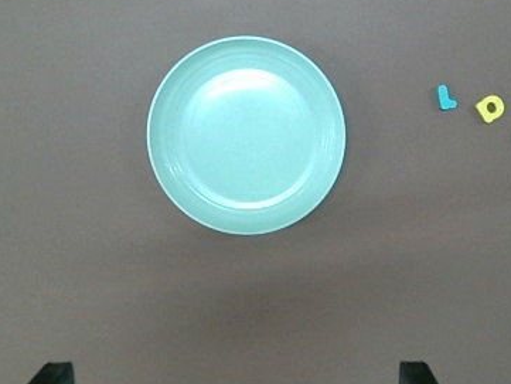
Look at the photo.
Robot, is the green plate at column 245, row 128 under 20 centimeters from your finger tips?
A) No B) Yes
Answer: A) No
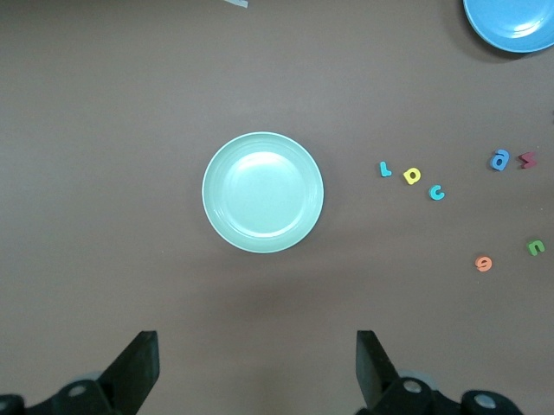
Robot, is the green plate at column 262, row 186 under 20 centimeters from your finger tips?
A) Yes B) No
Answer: B) No
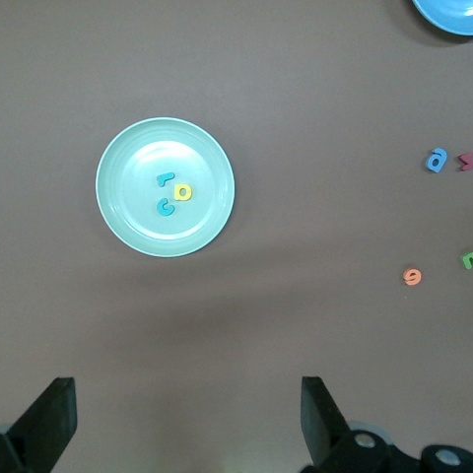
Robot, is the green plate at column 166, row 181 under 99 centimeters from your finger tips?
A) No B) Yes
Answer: B) Yes
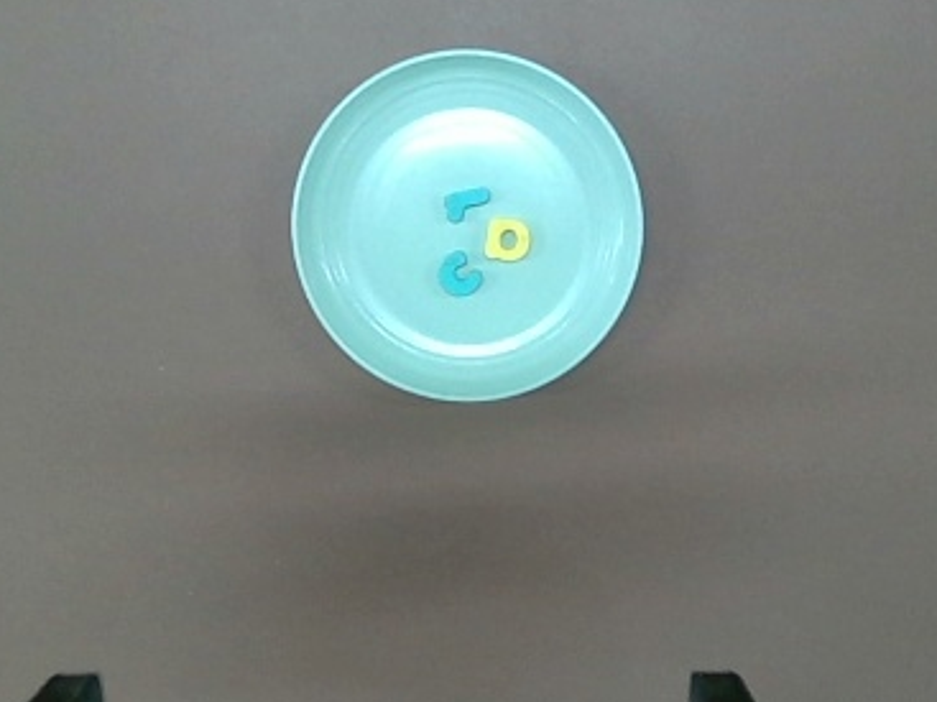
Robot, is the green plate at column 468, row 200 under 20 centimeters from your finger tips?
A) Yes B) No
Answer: B) No
